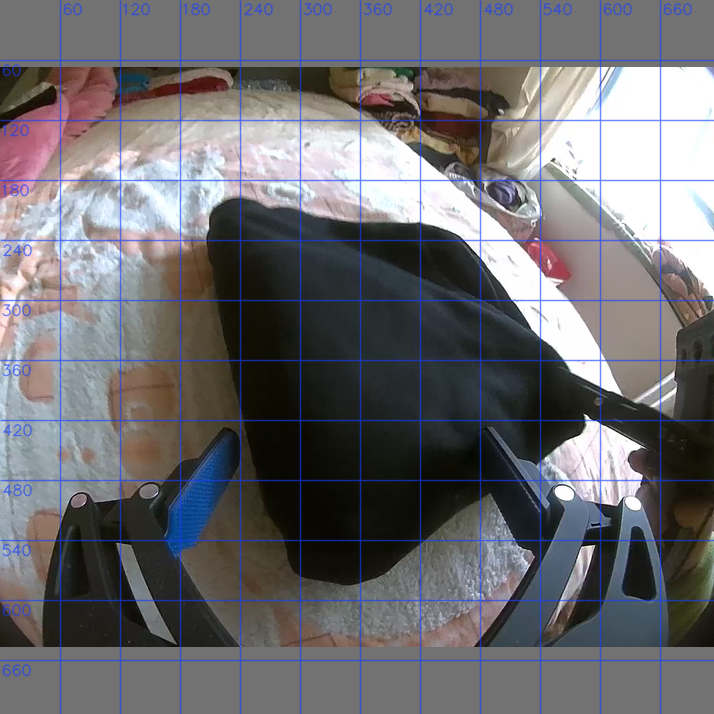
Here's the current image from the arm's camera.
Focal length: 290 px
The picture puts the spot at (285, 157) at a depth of 384 mm.
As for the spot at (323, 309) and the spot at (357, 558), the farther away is the spot at (323, 309).
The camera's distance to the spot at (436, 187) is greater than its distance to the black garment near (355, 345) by 363 mm.
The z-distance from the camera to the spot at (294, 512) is 101 mm.
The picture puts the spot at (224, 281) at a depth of 146 mm.
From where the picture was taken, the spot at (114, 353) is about 137 mm away.
